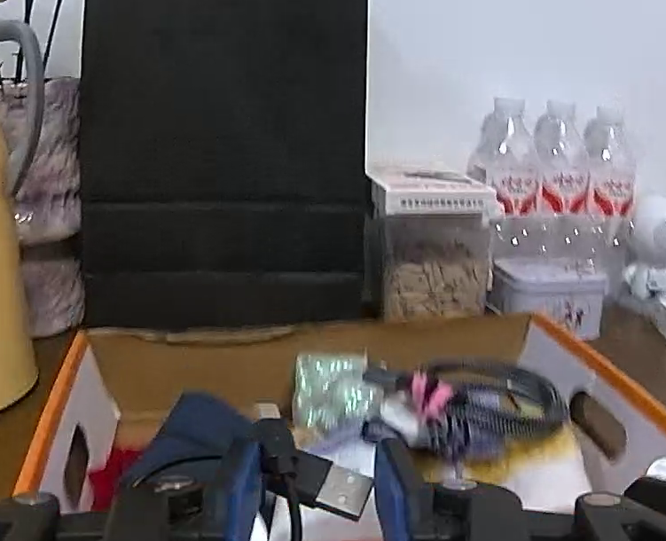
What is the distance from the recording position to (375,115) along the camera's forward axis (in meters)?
0.674

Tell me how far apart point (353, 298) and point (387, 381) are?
0.258 metres

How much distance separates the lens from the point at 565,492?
0.300m

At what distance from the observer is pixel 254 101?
1.803 feet

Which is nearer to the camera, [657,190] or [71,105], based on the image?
[71,105]

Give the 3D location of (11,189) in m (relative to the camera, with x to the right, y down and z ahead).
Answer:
(-0.228, -0.060, 0.426)

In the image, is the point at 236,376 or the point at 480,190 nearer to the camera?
the point at 236,376

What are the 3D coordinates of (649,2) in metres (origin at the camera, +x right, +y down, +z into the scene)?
(0.372, -0.318, 0.665)

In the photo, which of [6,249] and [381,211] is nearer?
[6,249]

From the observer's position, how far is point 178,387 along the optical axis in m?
0.441

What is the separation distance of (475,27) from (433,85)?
80mm

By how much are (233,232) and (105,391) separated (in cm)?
20.4

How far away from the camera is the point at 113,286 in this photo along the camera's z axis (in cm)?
57.5

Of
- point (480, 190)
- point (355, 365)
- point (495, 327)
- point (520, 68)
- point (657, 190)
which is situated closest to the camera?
point (355, 365)

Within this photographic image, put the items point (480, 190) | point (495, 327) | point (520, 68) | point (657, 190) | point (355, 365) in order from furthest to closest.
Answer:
point (657, 190), point (520, 68), point (480, 190), point (495, 327), point (355, 365)

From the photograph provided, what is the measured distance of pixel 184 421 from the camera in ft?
1.132

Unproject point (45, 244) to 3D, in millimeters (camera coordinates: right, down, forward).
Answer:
(-262, -26, 563)

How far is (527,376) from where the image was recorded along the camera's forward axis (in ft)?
1.216

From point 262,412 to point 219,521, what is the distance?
359mm

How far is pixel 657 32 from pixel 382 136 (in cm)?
36.2

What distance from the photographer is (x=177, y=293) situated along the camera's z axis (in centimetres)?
58.2

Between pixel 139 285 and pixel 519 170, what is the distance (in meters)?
0.397

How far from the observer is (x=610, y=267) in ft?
2.330
